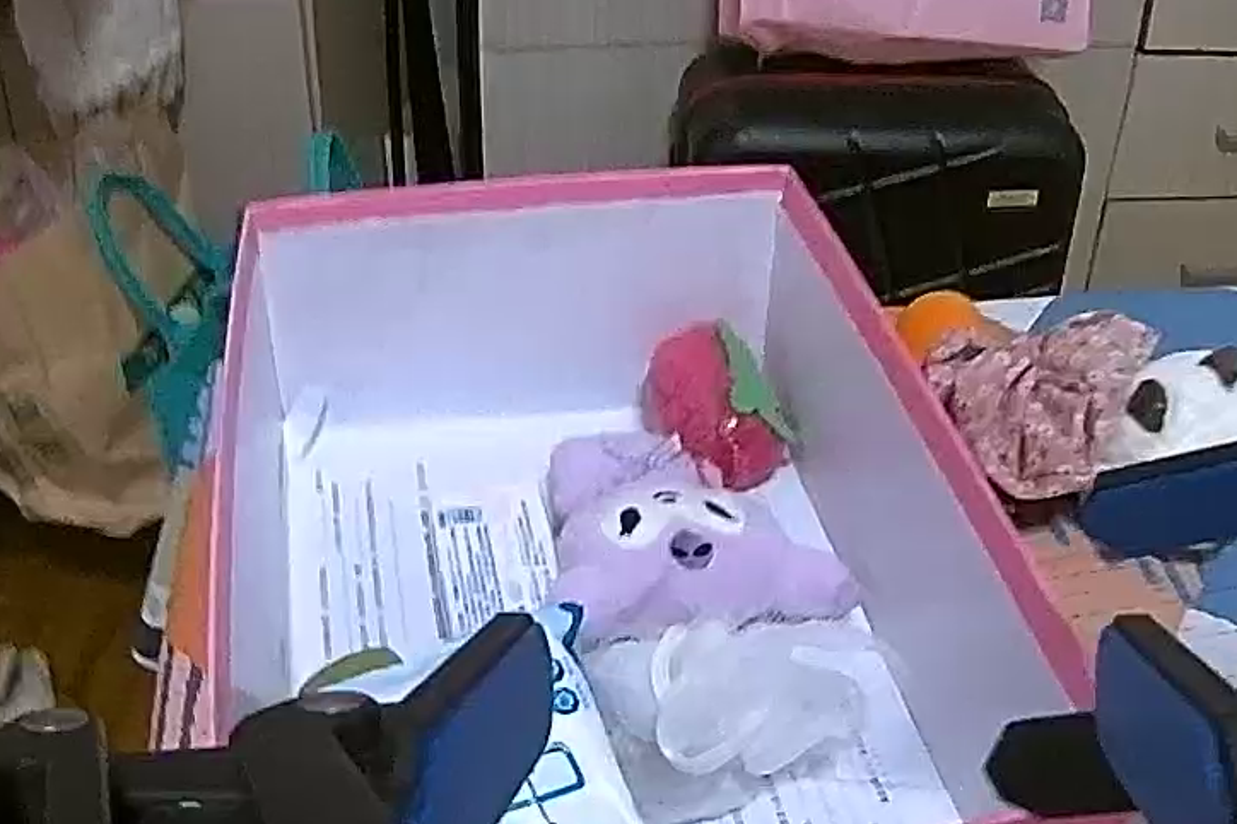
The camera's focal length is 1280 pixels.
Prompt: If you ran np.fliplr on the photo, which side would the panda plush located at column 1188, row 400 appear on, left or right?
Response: left

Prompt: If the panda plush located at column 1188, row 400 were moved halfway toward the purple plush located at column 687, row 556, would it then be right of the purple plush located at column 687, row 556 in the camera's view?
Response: yes

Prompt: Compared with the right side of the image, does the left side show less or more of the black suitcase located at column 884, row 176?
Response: less

